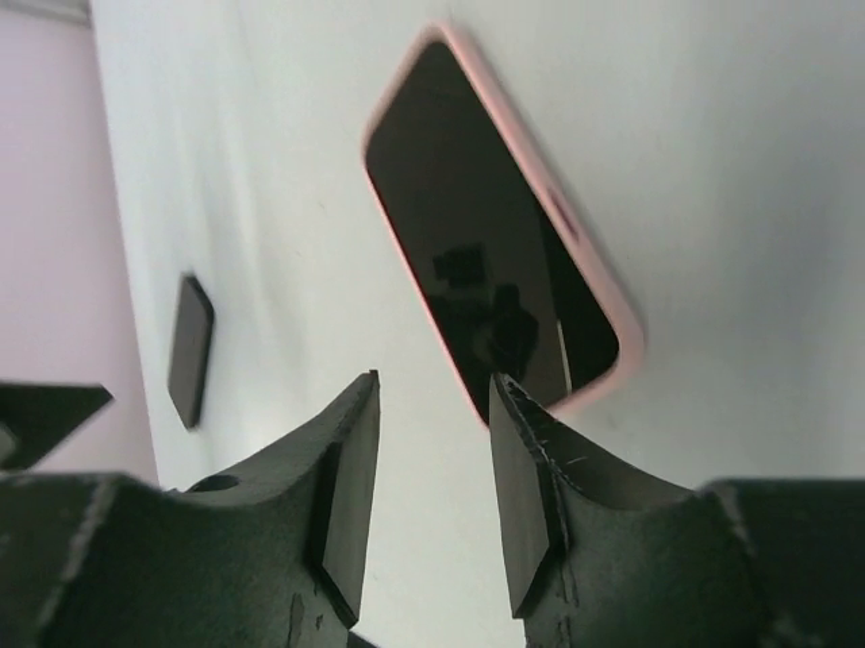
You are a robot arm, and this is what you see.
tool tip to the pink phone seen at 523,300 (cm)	5.0
